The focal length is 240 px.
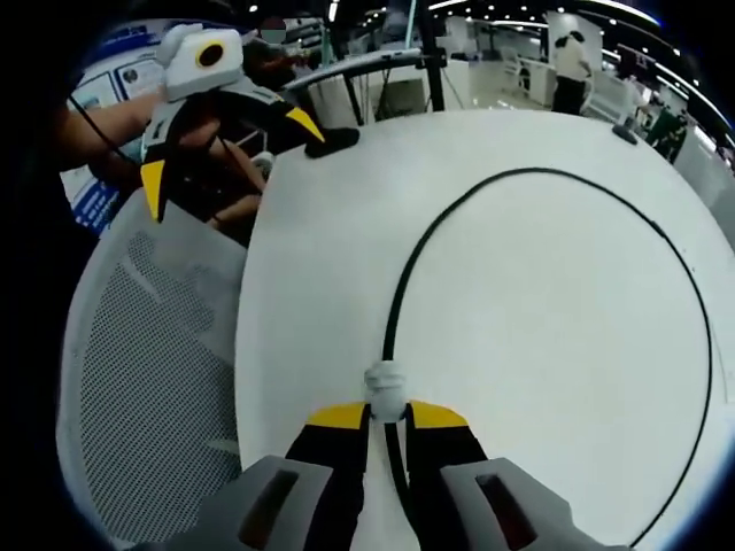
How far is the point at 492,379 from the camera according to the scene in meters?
0.141

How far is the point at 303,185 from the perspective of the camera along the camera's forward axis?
31.8 cm

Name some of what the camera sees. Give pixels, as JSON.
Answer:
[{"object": "small white cable gland", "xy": [387, 389]}]

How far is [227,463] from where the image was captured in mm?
151

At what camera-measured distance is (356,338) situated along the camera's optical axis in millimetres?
178

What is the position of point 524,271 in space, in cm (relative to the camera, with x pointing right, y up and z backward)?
(12.4, 1.2, -17.9)

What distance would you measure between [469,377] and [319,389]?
4.11 inches

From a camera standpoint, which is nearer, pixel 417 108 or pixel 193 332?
pixel 193 332

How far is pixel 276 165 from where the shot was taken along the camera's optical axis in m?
0.392

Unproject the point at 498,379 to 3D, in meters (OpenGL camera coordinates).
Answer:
(0.082, -0.063, -0.140)

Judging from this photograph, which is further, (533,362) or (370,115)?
(370,115)

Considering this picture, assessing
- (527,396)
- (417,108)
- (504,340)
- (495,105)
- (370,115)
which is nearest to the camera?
(527,396)

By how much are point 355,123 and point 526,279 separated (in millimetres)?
1603

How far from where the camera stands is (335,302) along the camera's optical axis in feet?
0.651

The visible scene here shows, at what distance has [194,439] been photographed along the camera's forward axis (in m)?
0.140

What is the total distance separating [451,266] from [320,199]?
0.187 meters

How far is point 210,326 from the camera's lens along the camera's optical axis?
20.6cm

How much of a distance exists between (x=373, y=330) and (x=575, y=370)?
0.525ft
